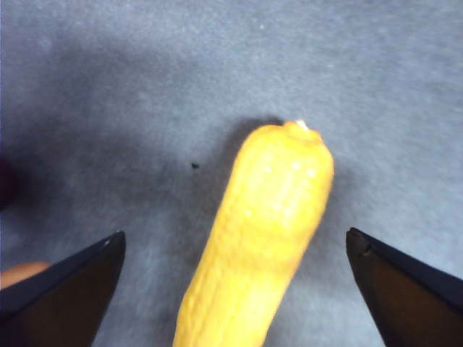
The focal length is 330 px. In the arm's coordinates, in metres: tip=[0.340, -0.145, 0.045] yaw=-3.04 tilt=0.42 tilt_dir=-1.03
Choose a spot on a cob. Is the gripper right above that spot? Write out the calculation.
Cob: at (261, 231)
Going straight down, the gripper lands at: (236, 240)
Gap right in the image ~ 0.012 m
Gap up in the image ~ 0.005 m
Image right, in the arm's axes = (cos(yaw), sin(yaw)) = (cos(-3.04), sin(-3.04)) = (-0.995, -0.101)
Image up, in the arm's axes = (-sin(yaw), cos(yaw)) = (0.101, -0.995)
Move = gap right * image right + gap up * image up = 0.012 * (-0.995, -0.101) + 0.005 * (0.101, -0.995) = (-0.011, -0.006) m
Target = tip + move = (0.340, -0.145) + (-0.011, -0.006) = (0.329, -0.151) m
Length of the move = sqrt((-0.011)**2 + (-0.006)**2) = 0.013 m
Lined up (within 0.02 m)? 0.013 < 0.02, so yes
